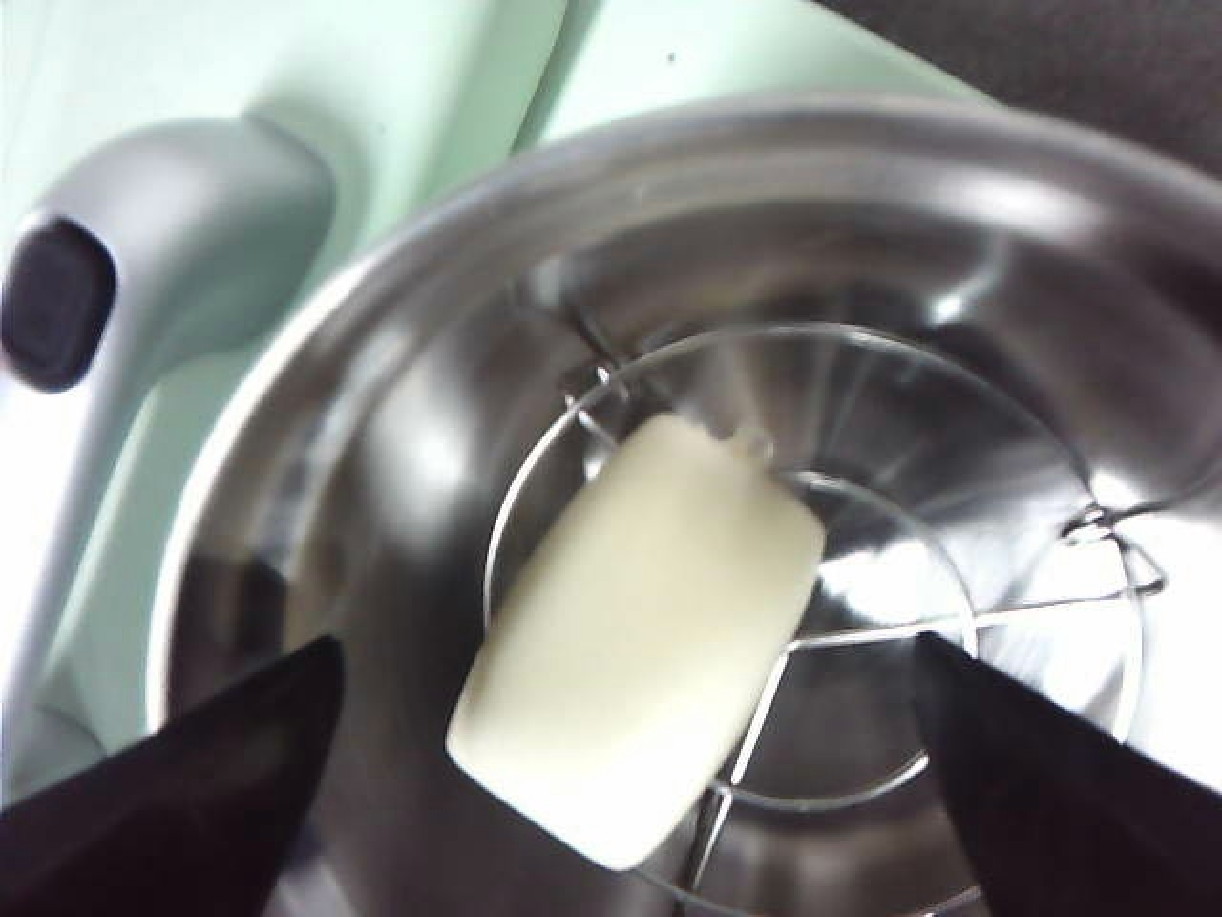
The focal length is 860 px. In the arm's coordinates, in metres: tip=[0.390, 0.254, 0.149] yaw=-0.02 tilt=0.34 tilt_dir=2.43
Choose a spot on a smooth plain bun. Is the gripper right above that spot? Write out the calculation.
Smooth plain bun: at (638, 631)
Going straight down, the gripper lands at: (633, 662)
Gap right in the image ~ 0.003 m
Gap up in the image ~ 0.009 m
Image right, in the arm's axes = (cos(yaw), sin(yaw)) = (cos(-0.02), sin(-0.02)) = (1.000, -0.020)
Image up, in the arm's axes = (-sin(yaw), cos(yaw)) = (0.020, 1.000)
Move = gap right * image right + gap up * image up = 0.003 * (1.000, -0.020) + 0.009 * (0.020, 1.000) = (0.003, 0.009) m
Target = tip + move = (0.390, 0.254) + (0.003, 0.009) = (0.393, 0.263) m
Distance to move = sqrt(0.003**2 + 0.009**2) = 0.009 m
Lined up (within 0.02 m)? 0.009 < 0.02, so yes
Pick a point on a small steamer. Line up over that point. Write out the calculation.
Small steamer: at (802, 161)
Going straight down, the gripper lands at: (633, 662)
Gap right in the image ~ 0.021 m
Gap up in the image ~ 0.067 m
Image right, in the arm's axes = (cos(yaw), sin(yaw)) = (cos(-0.02), sin(-0.02)) = (1.000, -0.020)
Image up, in the arm's axes = (-sin(yaw), cos(yaw)) = (0.020, 1.000)
Move = gap right * image right + gap up * image up = 0.021 * (1.000, -0.020) + 0.067 * (0.020, 1.000) = (0.022, 0.067) m
Target = tip + move = (0.390, 0.254) + (0.022, 0.067) = (0.412, 0.321) m
Distance to move = sqrt(0.022**2 + 0.067**2) = 0.071 m
Lined up before moving (within 0.02 m)? 0.071 >= 0.02, so no
